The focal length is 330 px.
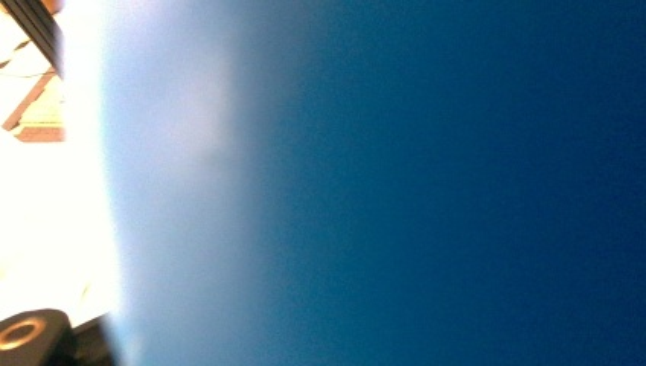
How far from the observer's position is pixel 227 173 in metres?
0.050

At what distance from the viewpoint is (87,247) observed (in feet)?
1.077

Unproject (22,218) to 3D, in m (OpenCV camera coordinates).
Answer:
(-0.307, 0.037, 0.335)

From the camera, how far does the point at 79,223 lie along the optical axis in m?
0.341

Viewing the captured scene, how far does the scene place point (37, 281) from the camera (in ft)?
0.966

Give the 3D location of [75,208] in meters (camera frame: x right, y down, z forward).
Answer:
(-0.265, 0.028, 0.352)

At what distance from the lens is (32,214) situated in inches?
13.40

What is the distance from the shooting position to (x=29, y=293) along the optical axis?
287 mm

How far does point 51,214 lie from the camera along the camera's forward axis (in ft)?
1.123

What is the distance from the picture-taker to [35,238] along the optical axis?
322 mm

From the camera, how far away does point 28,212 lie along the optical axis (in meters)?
0.341
